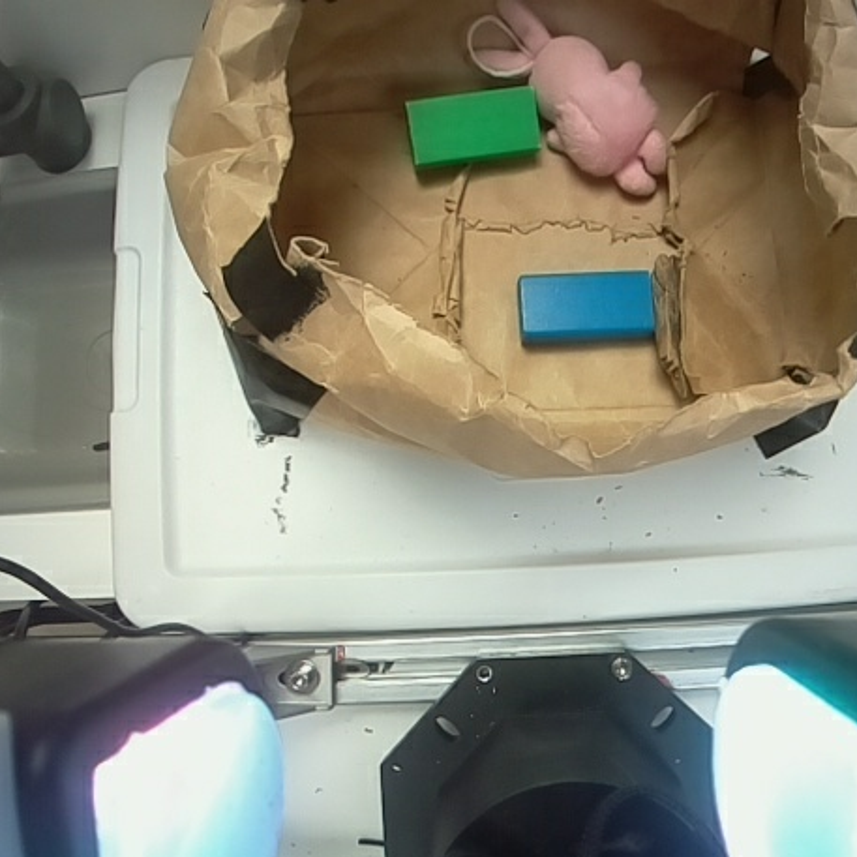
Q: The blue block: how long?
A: about 62 millimetres
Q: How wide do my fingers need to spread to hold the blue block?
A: about 33 millimetres
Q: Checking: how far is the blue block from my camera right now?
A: about 285 millimetres
